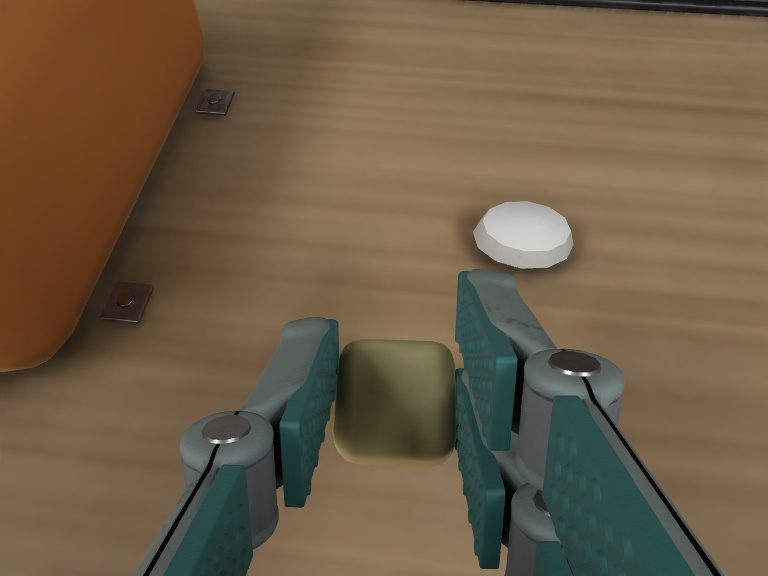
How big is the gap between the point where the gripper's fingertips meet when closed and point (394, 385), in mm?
9

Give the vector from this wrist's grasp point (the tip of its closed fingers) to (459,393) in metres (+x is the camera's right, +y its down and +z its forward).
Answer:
(0.015, 0.003, 0.008)

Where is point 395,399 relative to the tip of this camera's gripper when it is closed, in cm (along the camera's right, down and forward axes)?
(0.0, 0.4, 0.8)

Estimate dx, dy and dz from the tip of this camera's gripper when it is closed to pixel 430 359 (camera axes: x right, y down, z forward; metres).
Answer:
(0.009, -0.005, 0.012)

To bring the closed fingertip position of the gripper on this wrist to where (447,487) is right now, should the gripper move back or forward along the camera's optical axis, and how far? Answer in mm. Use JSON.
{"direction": "forward", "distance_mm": 57}

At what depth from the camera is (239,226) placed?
0.810ft

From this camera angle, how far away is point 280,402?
0.105m

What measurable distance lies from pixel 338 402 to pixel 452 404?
0.090ft

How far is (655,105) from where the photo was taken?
0.286m

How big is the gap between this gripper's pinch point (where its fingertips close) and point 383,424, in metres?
0.011

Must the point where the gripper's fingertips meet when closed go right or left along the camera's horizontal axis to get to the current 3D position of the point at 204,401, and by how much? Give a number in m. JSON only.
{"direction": "left", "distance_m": 0.066}

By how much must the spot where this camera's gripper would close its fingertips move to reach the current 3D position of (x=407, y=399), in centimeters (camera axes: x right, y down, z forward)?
(0.3, 0.4, 0.8)

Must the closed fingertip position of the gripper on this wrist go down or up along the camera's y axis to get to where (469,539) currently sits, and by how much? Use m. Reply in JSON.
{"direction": "down", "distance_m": 0.055}

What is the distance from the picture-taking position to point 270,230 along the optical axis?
9.66 inches

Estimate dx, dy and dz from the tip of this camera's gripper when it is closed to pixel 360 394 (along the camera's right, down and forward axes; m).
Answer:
(-0.008, 0.003, 0.009)

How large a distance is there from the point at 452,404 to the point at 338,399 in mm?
28

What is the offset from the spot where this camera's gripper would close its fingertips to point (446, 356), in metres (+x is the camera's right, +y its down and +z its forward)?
(0.013, -0.005, 0.014)

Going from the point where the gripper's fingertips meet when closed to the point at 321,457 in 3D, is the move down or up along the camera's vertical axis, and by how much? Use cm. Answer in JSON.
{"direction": "down", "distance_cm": 3.4}

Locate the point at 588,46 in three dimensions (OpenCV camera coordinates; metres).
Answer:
(0.111, -0.132, 0.313)

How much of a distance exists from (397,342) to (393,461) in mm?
29
